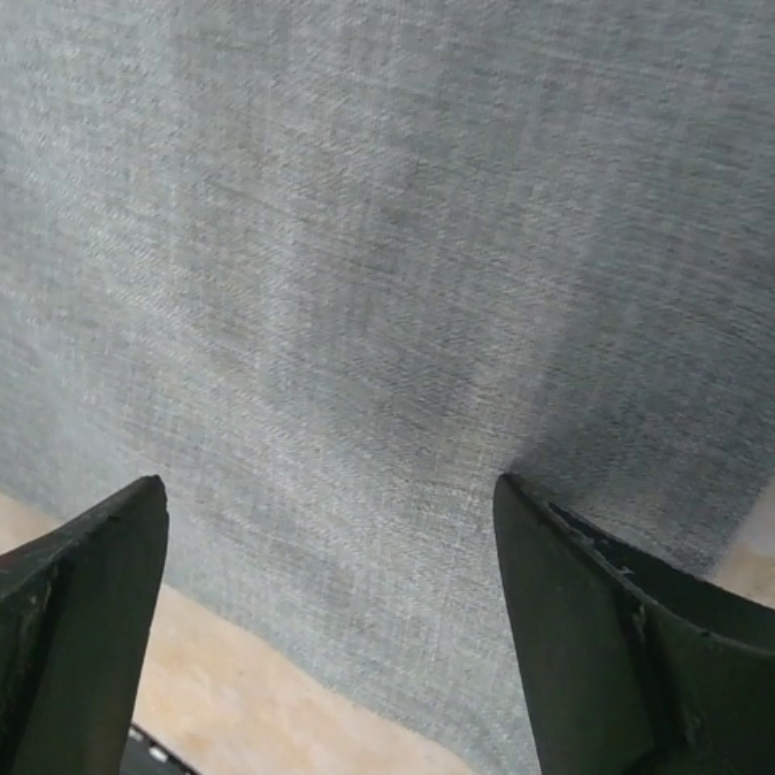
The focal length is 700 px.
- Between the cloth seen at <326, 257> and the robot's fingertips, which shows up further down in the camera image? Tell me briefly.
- The robot's fingertips are further down in the camera image.
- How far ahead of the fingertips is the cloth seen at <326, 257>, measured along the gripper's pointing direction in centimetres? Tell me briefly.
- The cloth seen at <326, 257>: 3.6 cm.
